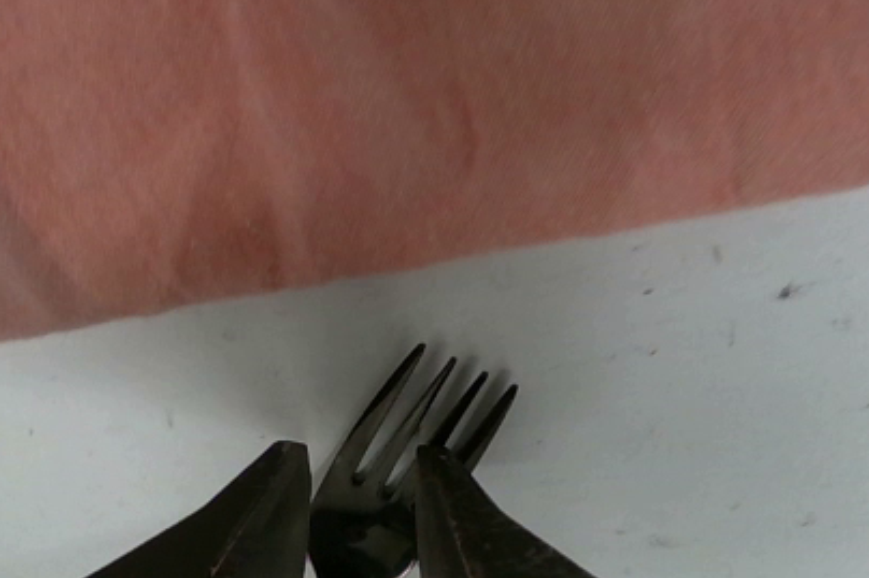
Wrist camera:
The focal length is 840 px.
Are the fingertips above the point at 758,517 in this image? yes
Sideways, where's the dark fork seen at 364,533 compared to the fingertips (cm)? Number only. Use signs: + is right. 0.1
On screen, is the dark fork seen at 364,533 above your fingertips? no
